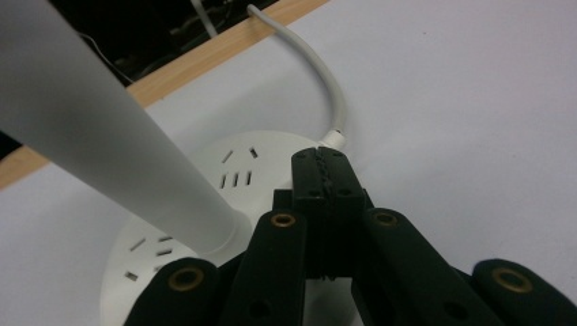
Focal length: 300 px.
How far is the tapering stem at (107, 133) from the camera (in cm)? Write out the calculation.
True span ~ 2.1 cm
Edge pixels: (66, 170), (138, 106)
Span in pixels = sqrt((138 - 66)**2 + (170 - 106)**2) = 96 px
Depth = focal length * true span / span in pixels = 300 * 2.1 / 96 = 6.6 cm
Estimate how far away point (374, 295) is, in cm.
6.8
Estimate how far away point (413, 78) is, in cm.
18.1
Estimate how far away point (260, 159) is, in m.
0.138
